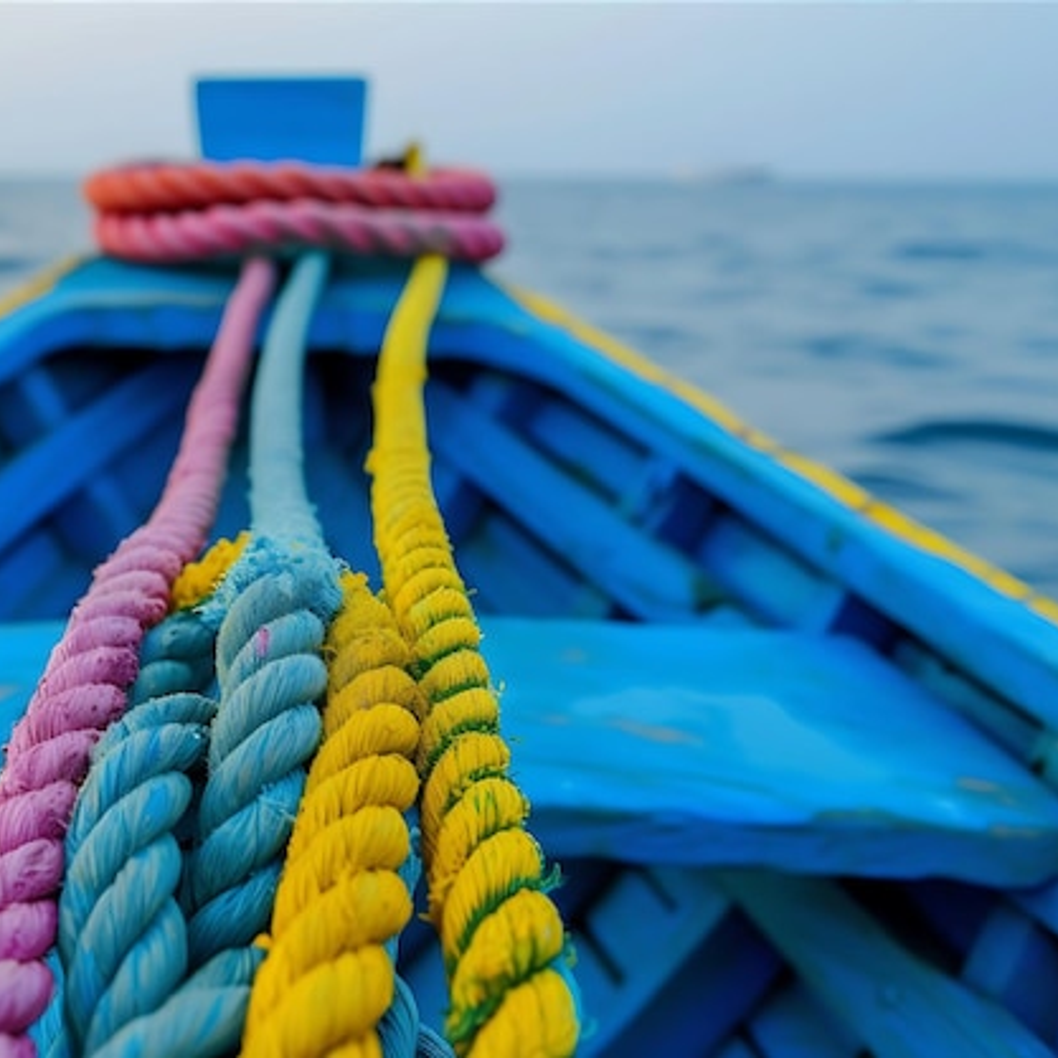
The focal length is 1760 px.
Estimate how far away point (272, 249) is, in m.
1.644
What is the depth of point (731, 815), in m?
1.026
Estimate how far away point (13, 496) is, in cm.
147.7
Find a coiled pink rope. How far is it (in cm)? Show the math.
Location: (290, 214)
Edge pixels: (87, 194), (498, 229)
Apparent span = √((498 − 87)² + (229 − 194)²) = 412 px
Actual span ≈ 39.0 cm
Distance from the camera = focal length × actual span / apparent span = 1760 × 39.0 / 412 = 166.6 cm
